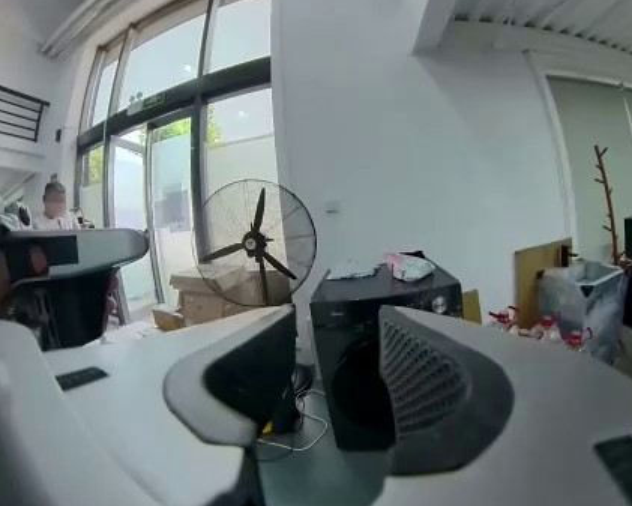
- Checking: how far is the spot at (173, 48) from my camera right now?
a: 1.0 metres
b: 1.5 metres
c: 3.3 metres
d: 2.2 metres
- d: 2.2 metres
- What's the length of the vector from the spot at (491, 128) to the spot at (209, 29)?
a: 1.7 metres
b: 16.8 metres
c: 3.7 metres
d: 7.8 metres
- c: 3.7 metres
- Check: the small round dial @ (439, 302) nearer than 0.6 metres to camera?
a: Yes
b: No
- b: No
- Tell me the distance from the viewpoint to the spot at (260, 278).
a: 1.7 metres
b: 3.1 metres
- a: 1.7 metres
